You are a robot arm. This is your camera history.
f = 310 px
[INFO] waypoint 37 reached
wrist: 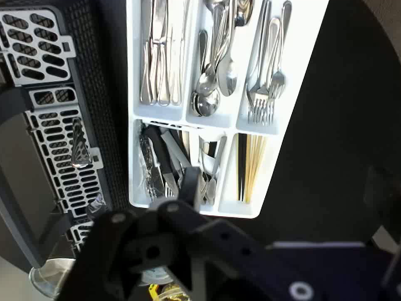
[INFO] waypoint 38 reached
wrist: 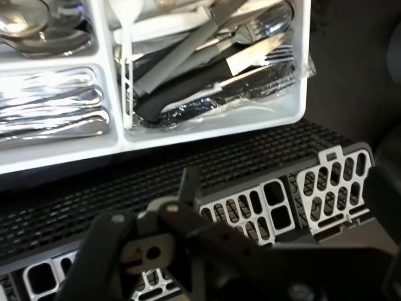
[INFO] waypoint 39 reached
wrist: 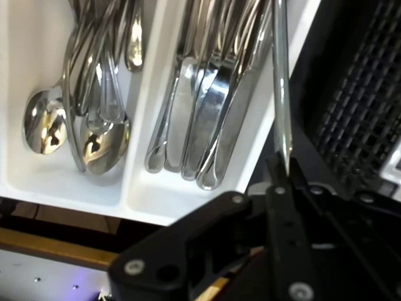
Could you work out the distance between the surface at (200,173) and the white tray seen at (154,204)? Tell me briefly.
I'd say 2.0 inches.

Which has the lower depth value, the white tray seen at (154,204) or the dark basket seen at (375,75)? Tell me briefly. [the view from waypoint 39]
That would be the dark basket.

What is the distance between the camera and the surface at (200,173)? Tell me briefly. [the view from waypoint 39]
11.7 inches or so.

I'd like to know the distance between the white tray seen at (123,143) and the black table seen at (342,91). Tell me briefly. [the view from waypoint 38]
It's about 12.3 inches.

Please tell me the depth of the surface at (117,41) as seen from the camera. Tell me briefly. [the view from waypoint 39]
The depth is 9.5 inches.

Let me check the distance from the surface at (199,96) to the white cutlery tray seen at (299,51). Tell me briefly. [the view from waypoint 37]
roughly 7.4 inches

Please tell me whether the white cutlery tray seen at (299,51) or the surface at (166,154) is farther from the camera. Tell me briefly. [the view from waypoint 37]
It would be the surface at (166,154).

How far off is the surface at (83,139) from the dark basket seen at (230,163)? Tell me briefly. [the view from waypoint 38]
Straight line: 6.5 inches.

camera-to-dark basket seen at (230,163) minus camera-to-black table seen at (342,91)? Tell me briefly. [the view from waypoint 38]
-3.6 inches, approximately.

